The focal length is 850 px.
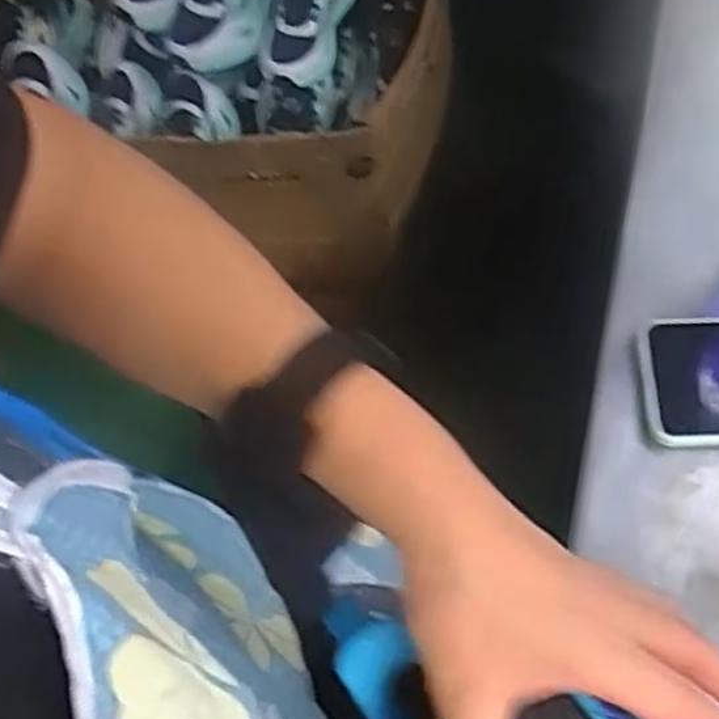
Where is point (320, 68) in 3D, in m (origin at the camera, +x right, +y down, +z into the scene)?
(-0.038, -0.337, 0.988)

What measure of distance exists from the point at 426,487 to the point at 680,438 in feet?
0.68

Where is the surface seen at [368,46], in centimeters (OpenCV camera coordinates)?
(1.8, -36.9, 99.3)

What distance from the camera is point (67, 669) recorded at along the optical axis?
19.0 centimetres

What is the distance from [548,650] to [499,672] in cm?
1.8

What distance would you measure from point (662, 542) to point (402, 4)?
749 mm

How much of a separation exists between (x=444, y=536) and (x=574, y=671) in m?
0.06

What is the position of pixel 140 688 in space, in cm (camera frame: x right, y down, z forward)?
(-4.9, 7.7, 21.1)

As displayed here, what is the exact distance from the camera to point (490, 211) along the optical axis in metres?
1.07

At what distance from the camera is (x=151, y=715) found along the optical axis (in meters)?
0.21

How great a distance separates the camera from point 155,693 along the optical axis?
0.701 ft

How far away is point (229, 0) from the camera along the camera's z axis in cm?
96.1

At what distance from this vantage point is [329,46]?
0.98 meters

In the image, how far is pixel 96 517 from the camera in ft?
0.80

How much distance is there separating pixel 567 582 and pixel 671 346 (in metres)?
0.21

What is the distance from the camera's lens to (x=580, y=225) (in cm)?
100.7

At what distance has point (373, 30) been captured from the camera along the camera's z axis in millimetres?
980
